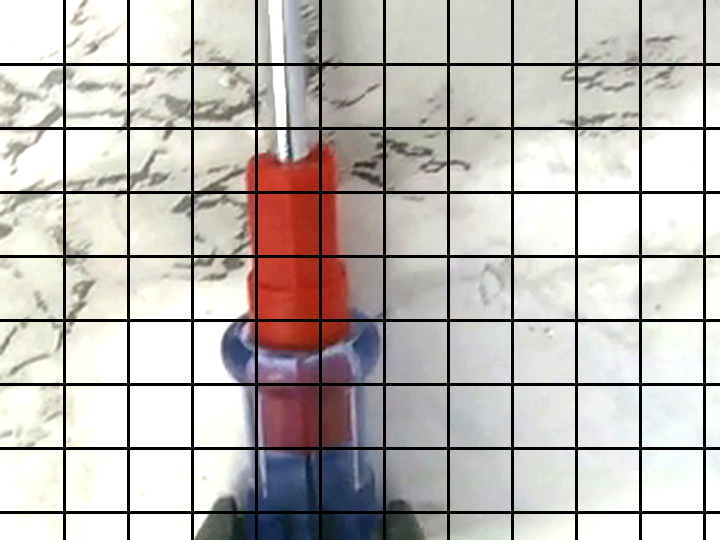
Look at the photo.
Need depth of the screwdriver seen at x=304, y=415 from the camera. About 12.2 cm
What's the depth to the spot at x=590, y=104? About 12.4 cm
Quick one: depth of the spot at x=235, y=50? About 12.4 cm
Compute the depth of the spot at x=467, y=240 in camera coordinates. About 13.1 cm
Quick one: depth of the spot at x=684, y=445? About 14.0 cm
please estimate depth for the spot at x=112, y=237 About 13.3 cm
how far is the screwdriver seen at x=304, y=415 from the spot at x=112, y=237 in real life About 3.6 cm
